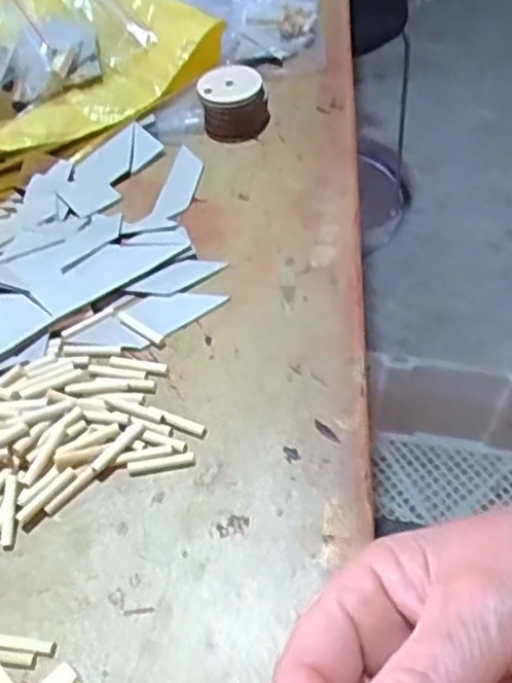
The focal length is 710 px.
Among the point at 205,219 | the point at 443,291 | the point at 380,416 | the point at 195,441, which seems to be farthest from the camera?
the point at 443,291

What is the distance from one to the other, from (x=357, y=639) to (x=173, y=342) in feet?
0.65

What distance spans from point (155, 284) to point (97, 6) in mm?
253

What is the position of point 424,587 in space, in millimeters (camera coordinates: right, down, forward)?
(49, 72, 208)

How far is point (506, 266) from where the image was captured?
1396mm

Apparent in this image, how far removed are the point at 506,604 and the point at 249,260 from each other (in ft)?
0.84

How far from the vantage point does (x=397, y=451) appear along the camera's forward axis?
3.503 ft

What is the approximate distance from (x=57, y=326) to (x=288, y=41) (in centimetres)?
28.5

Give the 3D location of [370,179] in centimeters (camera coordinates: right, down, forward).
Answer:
(24.9, -35.2, 152.2)

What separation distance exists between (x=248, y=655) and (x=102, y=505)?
0.302 feet

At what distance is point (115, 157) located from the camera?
463 mm

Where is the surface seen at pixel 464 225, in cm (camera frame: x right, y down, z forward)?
(43.7, -24.3, 146.8)

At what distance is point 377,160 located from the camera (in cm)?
157.6

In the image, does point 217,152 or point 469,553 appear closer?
point 469,553

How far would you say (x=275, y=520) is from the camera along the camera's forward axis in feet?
1.00

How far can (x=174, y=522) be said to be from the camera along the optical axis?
1.015ft

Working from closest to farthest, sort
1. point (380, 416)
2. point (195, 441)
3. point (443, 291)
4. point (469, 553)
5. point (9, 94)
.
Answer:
point (469, 553)
point (195, 441)
point (9, 94)
point (380, 416)
point (443, 291)

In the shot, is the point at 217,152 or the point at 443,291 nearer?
the point at 217,152

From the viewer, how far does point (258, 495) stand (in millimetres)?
313

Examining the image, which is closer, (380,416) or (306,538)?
(306,538)

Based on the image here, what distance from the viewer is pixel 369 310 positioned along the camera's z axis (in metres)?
1.36

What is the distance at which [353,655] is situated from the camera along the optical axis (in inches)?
8.11

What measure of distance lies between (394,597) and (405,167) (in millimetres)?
1465
